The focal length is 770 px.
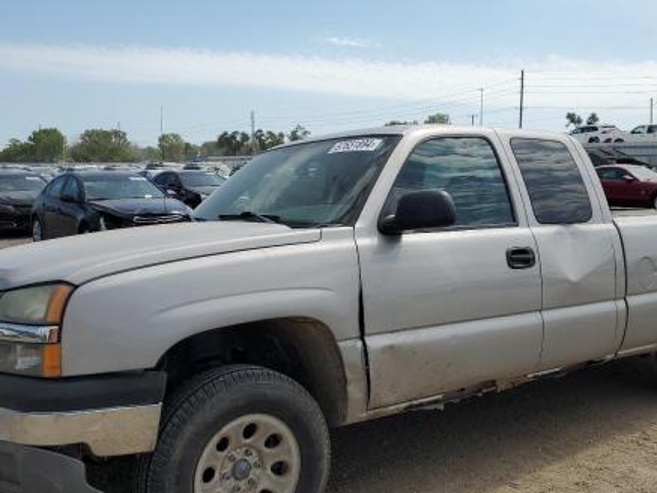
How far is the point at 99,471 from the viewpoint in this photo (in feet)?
13.2

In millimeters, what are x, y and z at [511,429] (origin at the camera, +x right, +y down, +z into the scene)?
(1148, 1142, 4826)

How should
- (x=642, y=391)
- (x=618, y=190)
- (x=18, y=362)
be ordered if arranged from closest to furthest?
(x=18, y=362) < (x=642, y=391) < (x=618, y=190)

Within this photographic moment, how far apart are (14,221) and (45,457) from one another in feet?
53.6

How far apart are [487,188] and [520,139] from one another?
0.51 meters

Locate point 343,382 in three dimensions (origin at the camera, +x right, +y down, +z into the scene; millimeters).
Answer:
(69, 619, 3531)

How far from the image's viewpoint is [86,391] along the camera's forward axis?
9.44 ft

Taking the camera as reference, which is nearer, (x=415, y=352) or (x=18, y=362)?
(x=18, y=362)

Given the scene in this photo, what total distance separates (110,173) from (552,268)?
11.6 m

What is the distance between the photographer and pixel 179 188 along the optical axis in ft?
67.0

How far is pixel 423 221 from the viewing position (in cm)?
353

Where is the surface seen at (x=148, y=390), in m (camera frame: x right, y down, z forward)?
(-0.68, 0.54, 2.96)

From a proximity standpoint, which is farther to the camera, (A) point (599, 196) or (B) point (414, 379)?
(A) point (599, 196)

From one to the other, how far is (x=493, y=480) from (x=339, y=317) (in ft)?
4.50

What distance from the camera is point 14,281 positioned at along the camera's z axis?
3.06 metres

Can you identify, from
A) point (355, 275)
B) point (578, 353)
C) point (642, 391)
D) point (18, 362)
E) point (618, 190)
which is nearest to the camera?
point (18, 362)

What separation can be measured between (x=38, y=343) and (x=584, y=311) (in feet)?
9.75

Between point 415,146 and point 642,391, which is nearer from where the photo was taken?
point 415,146

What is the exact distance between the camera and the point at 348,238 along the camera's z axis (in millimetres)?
3581

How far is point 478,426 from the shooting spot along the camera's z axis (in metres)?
4.90

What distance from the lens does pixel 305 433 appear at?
3.33 metres

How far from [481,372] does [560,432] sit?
1128mm

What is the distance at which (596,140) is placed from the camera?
139 feet
